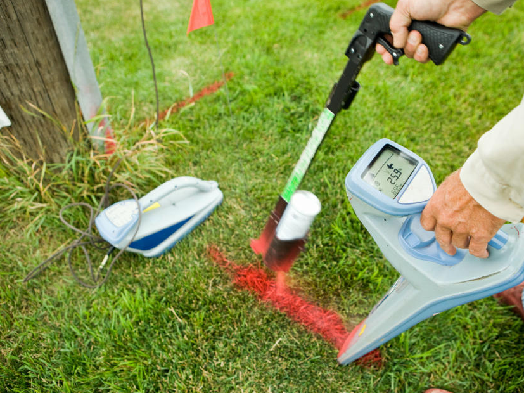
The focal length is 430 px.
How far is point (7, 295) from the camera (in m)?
0.849
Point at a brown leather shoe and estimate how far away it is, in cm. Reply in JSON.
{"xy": [521, 312], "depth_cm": 87.9}
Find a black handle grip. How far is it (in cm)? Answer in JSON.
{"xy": [381, 28], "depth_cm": 62.9}
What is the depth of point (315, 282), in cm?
91.1
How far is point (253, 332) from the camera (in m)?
0.831
